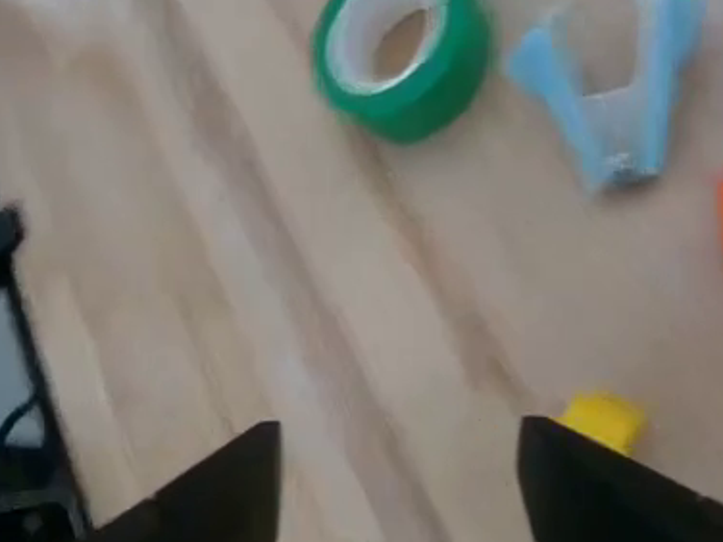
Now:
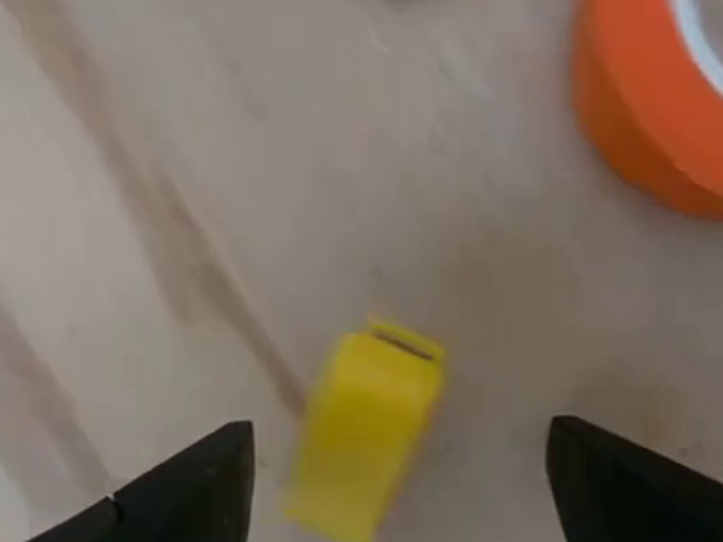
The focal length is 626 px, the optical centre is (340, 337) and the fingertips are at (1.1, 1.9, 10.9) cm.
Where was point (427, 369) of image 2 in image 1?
[631, 416]
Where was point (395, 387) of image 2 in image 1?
[610, 423]
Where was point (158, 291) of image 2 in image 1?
[462, 373]
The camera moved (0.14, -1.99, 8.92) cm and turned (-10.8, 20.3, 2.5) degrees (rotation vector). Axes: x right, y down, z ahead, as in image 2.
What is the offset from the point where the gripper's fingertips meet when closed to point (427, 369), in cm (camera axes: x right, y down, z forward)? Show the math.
In image 1: (631, 416)
Lens distortion: small
Corrected for the turn = (631, 416) rotated by (10.8, -20.3, -2.5) degrees = (390, 288)
Parallax in y = 288 - 369 = -81 px
Pixels from centre = 288 - 337 = -49 px
Depth = (focal length * move down - pixels from centre * move ahead) / parallax = (626 * (-1.99) - (-49) * 8.92) / (-81) = (-1245.74 - (-437.08)) / (-81) = -808.66 / (-81) = 10.0 cm
Right of the camera = (x - centre x) * depth / focal length = (427 - 340) * 10.0 / 626 = 1.4 cm
Down from the camera = (y - centre y) * depth / focal length = (369 - 337) * 10.0 / 626 = 0.5 cm
Offset = (right, down, depth) - fingertips = (1.4, 0.5, 10.0) - (1.1, 1.9, 10.9) = (0.3, -1.4, -0.9) cm
Is that point where the fingertips would close? maybe
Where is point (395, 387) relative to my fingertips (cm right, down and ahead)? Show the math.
In image 1: (610, 423)
Lens distortion: small
Corrected for the turn = (610, 423) rotated by (10.8, -20.3, -2.5) degrees = (372, 295)
Parallax in y = 295 - 387 = -92 px
Pixels from centre = 295 - 337 = -42 px
Depth = (focal length * move down - pixels from centre * move ahead) / parallax = (626 * (-1.99) - (-42) * 8.92) / (-92) = (-1245.74 - (-374.64)) / (-92) = -871.1 / (-92) = 9.5 cm
Right of the camera = (x - centre x) * depth / focal length = (395 - 340) * 9.5 / 626 = 0.8 cm
Down from the camera = (y - centre y) * depth / focal length = (387 - 337) * 9.5 / 626 = 0.8 cm
Offset = (right, down, depth) - fingertips = (0.8, 0.8, 9.5) - (1.1, 1.9, 10.9) = (-0.3, -1.1, -1.4) cm
Is that point where the fingertips would close? maybe
